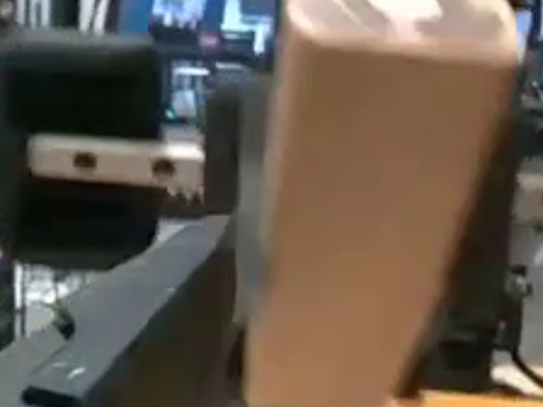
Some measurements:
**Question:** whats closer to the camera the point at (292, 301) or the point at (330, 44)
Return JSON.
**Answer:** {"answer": "point at (330, 44)"}

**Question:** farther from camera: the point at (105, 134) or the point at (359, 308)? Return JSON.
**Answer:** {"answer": "point at (105, 134)"}

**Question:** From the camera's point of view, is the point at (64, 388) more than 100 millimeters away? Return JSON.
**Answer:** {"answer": false}

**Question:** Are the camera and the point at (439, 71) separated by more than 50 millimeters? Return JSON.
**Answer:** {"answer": true}

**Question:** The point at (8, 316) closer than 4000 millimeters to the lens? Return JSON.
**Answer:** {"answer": true}

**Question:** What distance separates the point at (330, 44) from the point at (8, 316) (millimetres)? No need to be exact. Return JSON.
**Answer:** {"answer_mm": 2799}

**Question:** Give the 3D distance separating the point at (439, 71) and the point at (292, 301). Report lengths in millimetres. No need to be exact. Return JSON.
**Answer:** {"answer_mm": 47}

